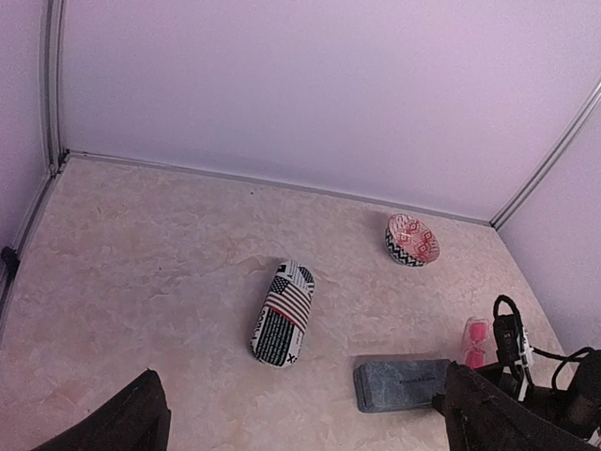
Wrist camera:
Prompt: The surface at (68, 144) is how far from the camera? Measure in centimetres.
Response: 49.4 centimeters from the camera.

Prompt: What's the distance to the surface at (73, 253) from the camera position? Measure in centimetres.
Response: Around 37.7 centimeters.

Prompt: Give me the depth of the surface at (546, 151). Measure in centimetres.
Response: Looks like 76.4 centimeters.

